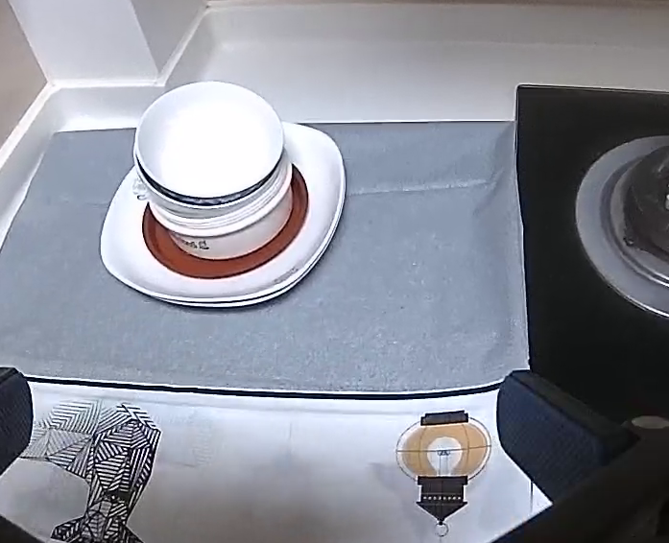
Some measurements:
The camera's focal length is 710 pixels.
- Give me the range from the camera to point (535, 183).
A) 62 cm B) 135 cm C) 29 cm D) 13 cm
- A
- Tell me the distance from the camera to point (609, 486).
A) 8 cm B) 14 cm
- A
- Check which of point (116, 187) and point (644, 243) is farther from the camera.
A) point (116, 187) B) point (644, 243)
- A
- camera to point (642, 367) distance pls
A) 50 cm B) 98 cm C) 13 cm D) 26 cm
- A
- distance from camera to point (297, 247)?
A) 59 cm B) 40 cm
- A
- I want to know how far point (381, 132) is from the camera.
A) 69 cm B) 114 cm
- A
